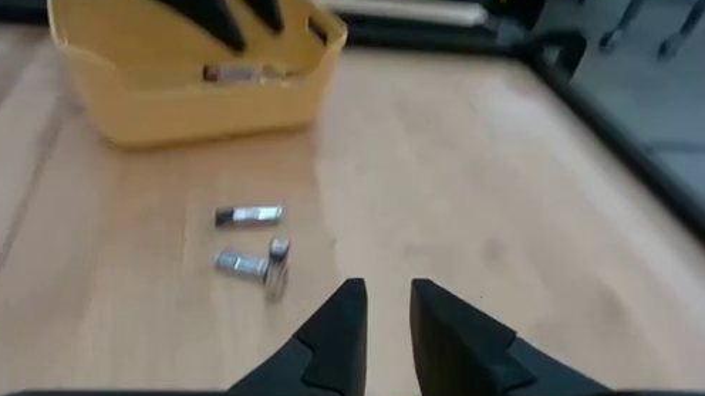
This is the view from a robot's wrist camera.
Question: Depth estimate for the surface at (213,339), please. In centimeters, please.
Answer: Close to 23 cm.

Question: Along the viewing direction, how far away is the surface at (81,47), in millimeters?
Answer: That's 360 mm.

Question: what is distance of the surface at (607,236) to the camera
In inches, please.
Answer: 14 in, roughly.

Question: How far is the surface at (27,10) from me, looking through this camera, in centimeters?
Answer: Maybe 43 cm.

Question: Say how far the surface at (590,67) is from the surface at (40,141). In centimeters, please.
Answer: Around 330 cm.

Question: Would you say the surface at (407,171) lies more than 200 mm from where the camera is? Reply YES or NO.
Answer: YES

